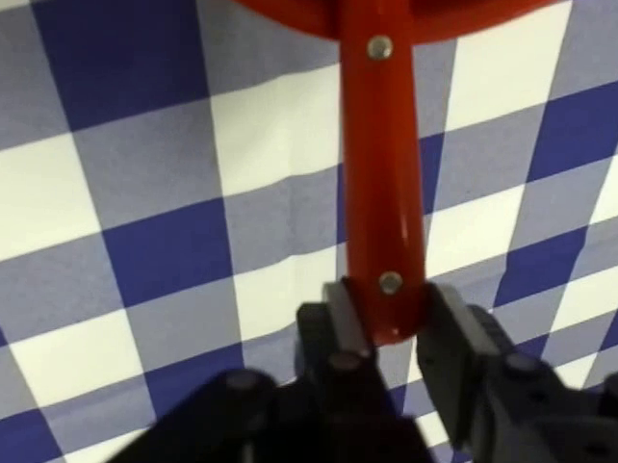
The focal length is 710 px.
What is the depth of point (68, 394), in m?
0.286
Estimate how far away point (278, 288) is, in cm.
28.6
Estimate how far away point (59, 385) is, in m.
0.281
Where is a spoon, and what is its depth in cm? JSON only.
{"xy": [381, 148], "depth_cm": 16.1}
